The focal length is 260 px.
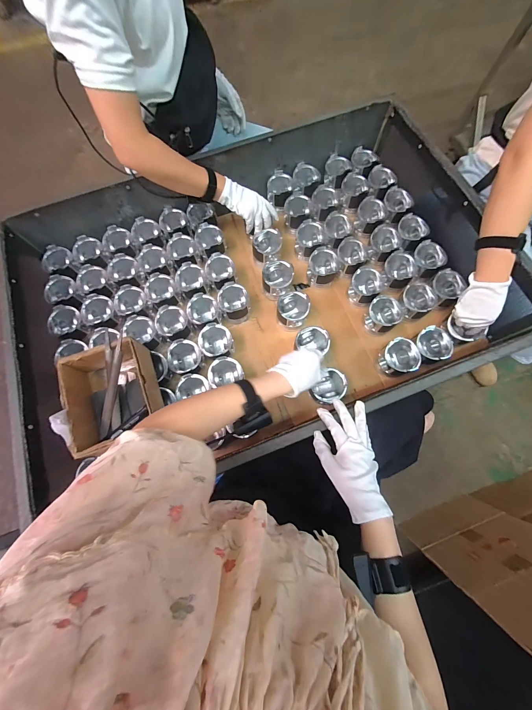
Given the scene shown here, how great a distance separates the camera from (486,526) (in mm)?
801

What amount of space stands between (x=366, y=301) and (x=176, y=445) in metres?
0.583

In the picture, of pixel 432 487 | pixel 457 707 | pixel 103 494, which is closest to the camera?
pixel 103 494

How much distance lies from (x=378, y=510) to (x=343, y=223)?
70.1cm

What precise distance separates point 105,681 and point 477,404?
1.379 m

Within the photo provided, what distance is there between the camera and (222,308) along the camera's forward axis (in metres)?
0.671

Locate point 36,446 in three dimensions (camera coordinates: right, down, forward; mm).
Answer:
(-438, 174, 491)

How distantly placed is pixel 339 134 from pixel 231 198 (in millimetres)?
378

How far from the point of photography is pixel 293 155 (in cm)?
73.3

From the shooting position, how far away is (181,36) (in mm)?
523

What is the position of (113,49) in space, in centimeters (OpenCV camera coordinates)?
(-24.5, -49.2, 41.5)

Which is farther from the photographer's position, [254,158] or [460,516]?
[460,516]

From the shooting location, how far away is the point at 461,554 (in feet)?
2.445

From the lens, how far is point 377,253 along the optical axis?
709mm

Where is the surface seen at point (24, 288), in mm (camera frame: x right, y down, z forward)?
(-576, -159, 615)

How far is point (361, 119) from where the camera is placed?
70.5 centimetres

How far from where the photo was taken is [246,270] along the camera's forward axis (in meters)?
0.778

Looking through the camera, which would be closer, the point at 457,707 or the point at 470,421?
the point at 457,707

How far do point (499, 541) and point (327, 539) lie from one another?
2.549ft

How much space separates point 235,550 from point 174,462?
114 millimetres

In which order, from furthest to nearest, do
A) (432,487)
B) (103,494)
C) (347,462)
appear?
(432,487) → (347,462) → (103,494)

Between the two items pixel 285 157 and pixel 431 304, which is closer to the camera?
pixel 431 304

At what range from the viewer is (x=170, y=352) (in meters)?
0.627
